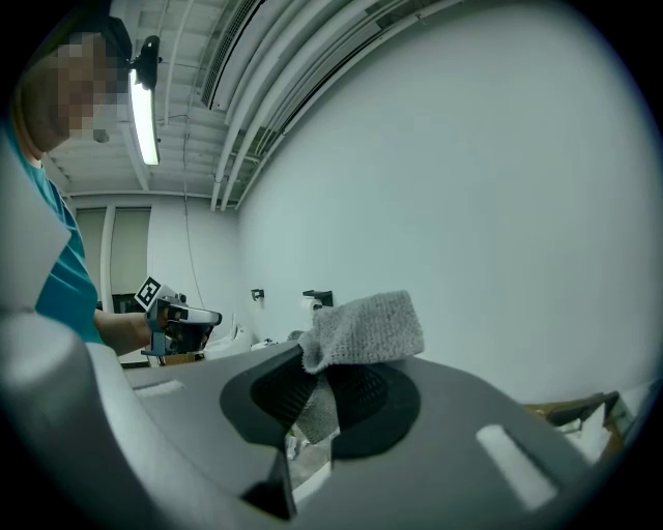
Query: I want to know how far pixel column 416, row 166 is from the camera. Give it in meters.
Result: 0.515
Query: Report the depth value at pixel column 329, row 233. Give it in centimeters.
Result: 89.1
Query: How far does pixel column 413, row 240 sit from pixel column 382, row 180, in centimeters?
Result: 30.2
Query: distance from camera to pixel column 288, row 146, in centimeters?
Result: 125.7
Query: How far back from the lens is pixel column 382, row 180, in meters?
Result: 0.630
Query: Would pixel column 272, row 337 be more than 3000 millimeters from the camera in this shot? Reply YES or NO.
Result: NO
